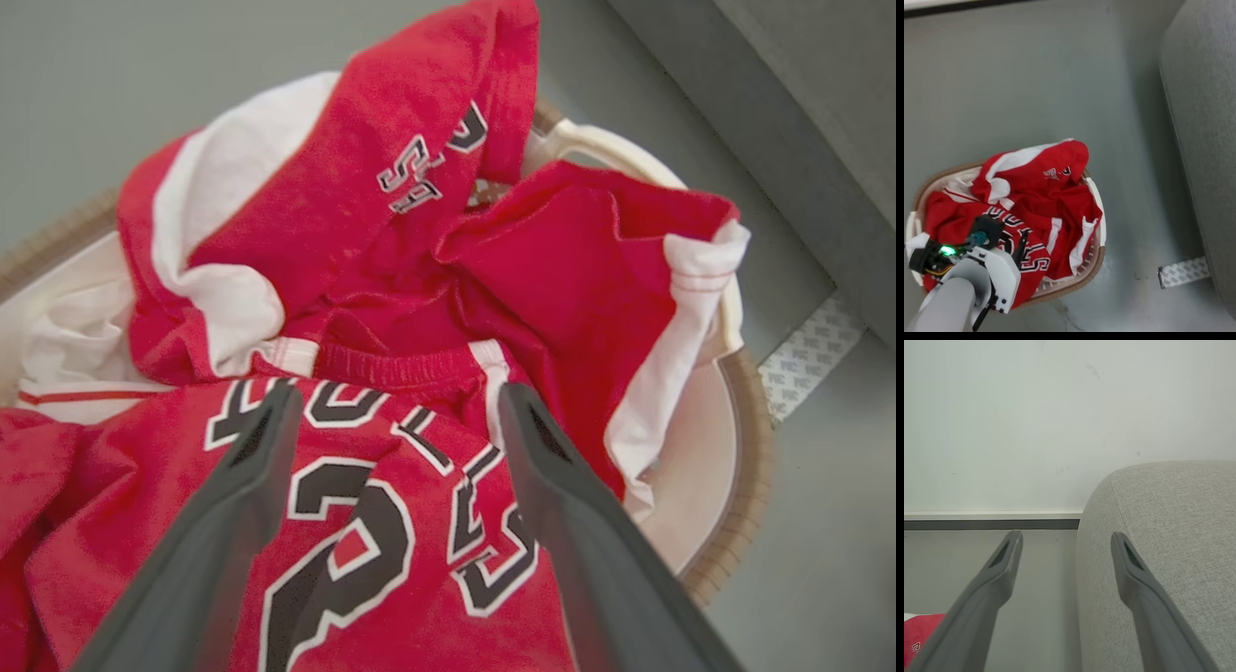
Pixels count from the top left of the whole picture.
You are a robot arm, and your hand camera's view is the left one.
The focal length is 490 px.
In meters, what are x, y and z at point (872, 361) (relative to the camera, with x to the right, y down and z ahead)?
(0.337, 0.020, 0.417)

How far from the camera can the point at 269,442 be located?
0.08m

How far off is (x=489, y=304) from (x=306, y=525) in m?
0.14

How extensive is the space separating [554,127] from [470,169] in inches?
1.47

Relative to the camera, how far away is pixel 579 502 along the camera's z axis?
0.07 m

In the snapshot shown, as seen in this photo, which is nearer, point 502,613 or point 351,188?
point 502,613

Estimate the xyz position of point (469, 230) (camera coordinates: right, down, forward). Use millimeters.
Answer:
(9, -47, 221)

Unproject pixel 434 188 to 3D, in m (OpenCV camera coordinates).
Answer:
(-0.007, -0.067, 0.225)

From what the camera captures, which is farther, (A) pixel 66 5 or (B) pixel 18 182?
(A) pixel 66 5

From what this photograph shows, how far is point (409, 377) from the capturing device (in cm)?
22.6

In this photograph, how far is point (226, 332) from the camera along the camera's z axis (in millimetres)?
189

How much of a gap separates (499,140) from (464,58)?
3.4 centimetres

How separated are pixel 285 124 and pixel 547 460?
0.16 meters

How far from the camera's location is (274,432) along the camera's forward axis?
86 mm

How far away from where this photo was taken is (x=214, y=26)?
1.181 ft

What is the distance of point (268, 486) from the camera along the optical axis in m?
0.08

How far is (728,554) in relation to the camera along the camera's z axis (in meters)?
0.18

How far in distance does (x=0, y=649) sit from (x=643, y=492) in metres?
0.24

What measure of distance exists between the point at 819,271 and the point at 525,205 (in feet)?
1.10

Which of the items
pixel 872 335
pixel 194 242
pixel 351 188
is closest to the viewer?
pixel 194 242

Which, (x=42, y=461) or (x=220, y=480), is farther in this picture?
(x=42, y=461)

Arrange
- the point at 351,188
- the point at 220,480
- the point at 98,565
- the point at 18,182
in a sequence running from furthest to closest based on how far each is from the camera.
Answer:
the point at 18,182 > the point at 351,188 > the point at 98,565 > the point at 220,480

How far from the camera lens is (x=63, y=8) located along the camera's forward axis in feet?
1.10
